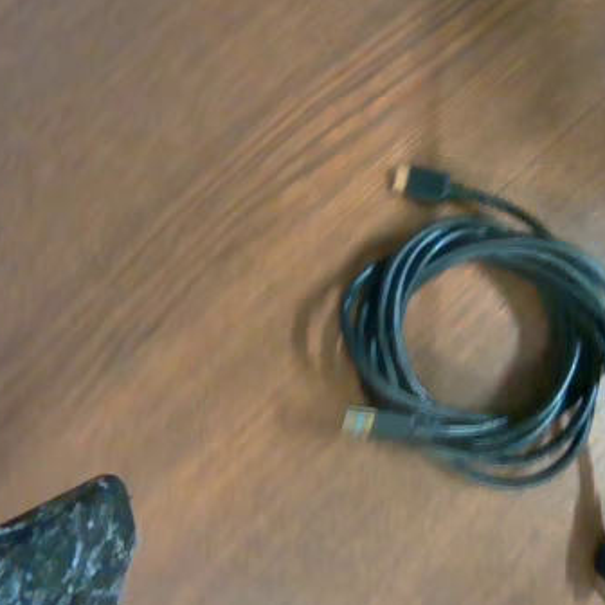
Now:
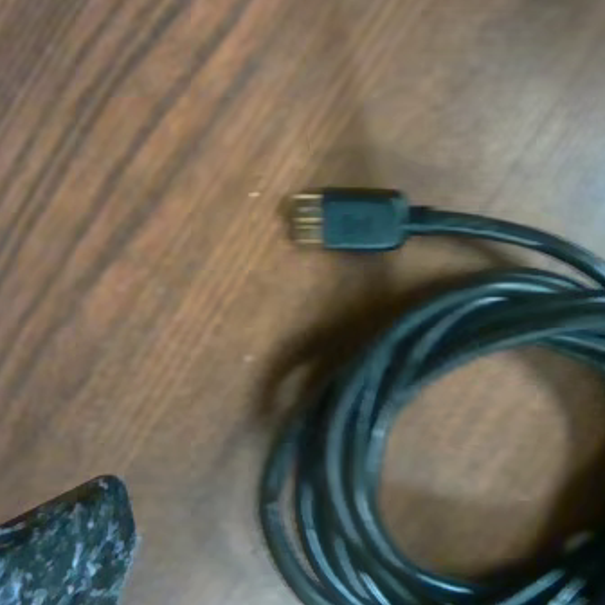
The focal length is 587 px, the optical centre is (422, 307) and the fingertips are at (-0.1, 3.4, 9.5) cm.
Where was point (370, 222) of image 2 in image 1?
[429, 187]
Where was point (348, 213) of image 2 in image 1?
[421, 178]
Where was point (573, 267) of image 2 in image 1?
[527, 224]
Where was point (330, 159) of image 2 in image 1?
[417, 156]
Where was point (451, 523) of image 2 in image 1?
[439, 372]
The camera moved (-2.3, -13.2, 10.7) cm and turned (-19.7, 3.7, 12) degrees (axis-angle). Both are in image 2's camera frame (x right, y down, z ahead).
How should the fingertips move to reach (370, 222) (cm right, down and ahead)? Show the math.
Same point in image 1: (429, 187)
Lens distortion: small
Corrected for the turn = (429, 187) rotated by (19.7, -3.7, -12) degrees = (337, -43)
Parallax in y = -43 − 222 = -265 px
Pixels from centre = -43 − 307 = -350 px
Depth = (focal length × move down − pixels from centre × move ahead) ÷ parallax = (587 × (-13.2) − (-350) × 10.7) ÷ (-265) = (-7748.4 − (-3745)) ÷ (-265) = -4003.4 ÷ (-265) = 15.1 cm
Right of the camera = (x − centre x) × depth ÷ focal length = (370 − 422) × 15.1 ÷ 587 = -1.3 cm
Down from the camera = (y − centre y) × depth ÷ focal length = (222 − 307) × 15.1 ÷ 587 = -2.2 cm
Offset = (right, down, depth) − fingertips = (-1.3, -2.2, 15.1) − (-0.1, 3.4, 9.5) = (-1.2, -5.6, 5.6) cm
Between the fingers? no
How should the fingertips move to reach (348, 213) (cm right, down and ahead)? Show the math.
Same point in image 1: (421, 178)
Lens distortion: small
Corrected for the turn = (421, 178) rotated by (19.7, -3.7, -12) degrees = (325, -52)
Parallax in y = -52 − 213 = -265 px
Pixels from centre = -52 − 307 = -359 px
Depth = (focal length × move down − pixels from centre × move ahead) ÷ parallax = (587 × (-13.2) − (-359) × 10.7) ÷ (-265) = (-7748.4 − (-3841.3)) ÷ (-265) = -3907.1 ÷ (-265) = 14.7 cm
Right of the camera = (x − centre x) × depth ÷ focal length = (348 − 422) × 14.7 ÷ 587 = -1.9 cm
Down from the camera = (y − centre y) × depth ÷ focal length = (213 − 307) × 14.7 ÷ 587 = -2.4 cm
Offset = (right, down, depth) − fingertips = (-1.9, -2.4, 14.7) − (-0.1, 3.4, 9.5) = (-1.8, -5.8, 5.2) cm
Between the fingers? no
